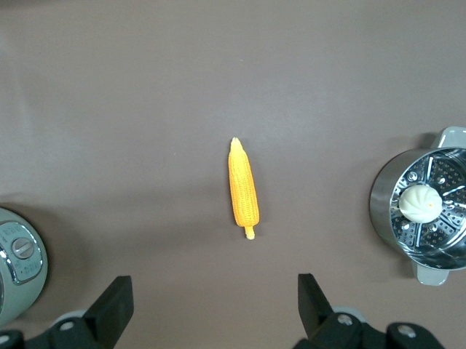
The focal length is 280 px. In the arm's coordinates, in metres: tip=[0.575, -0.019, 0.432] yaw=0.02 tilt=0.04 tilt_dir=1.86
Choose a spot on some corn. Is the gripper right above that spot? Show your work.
Corn: pixel (242, 188)
Spot straight below the gripper: (230, 187)
Gap right in the picture ~ 0.024 m
Gap up in the picture ~ 0.004 m
Picture right, in the arm's axes = (cos(yaw), sin(yaw)) = (cos(0.02), sin(0.02)) = (1.000, 0.020)
Picture up, in the arm's axes = (-sin(yaw), cos(yaw)) = (-0.020, 1.000)
Move = gap right * picture right + gap up * picture up = 0.024 * (1.000, 0.020) + 0.004 * (-0.020, 1.000) = (0.024, 0.004) m
Goal = tip + move = (0.575, -0.019) + (0.024, 0.004) = (0.599, -0.015) m
Length of the move = sqrt(0.024**2 + 0.004**2) = 0.024 m
Lined up (within 0.02 m)? 0.024 >= 0.02, so no
